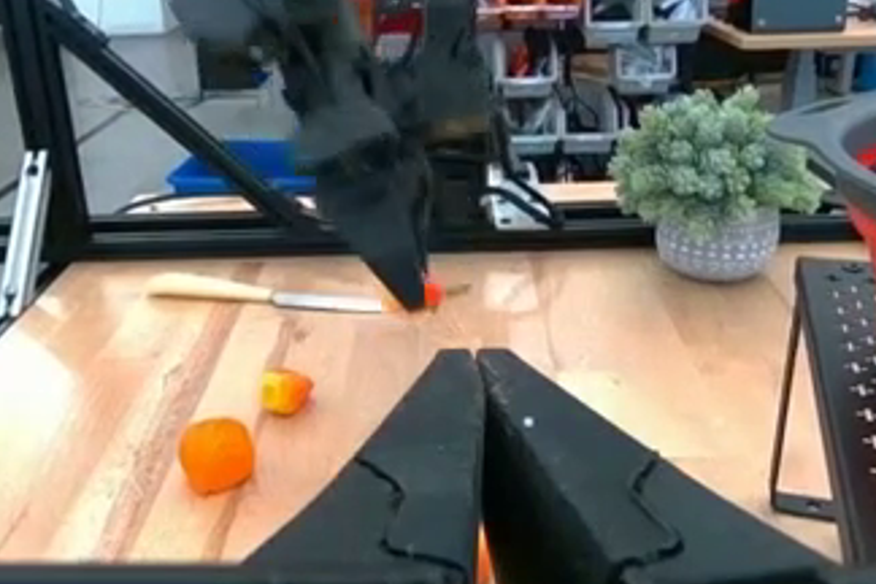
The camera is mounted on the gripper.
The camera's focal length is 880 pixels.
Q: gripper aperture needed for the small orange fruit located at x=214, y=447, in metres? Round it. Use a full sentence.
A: The small orange fruit located at x=214, y=447 has a width of 0.04 metres.
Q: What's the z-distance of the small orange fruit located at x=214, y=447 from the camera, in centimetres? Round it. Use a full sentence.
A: The distance from the camera to the small orange fruit located at x=214, y=447 is 48 centimetres.
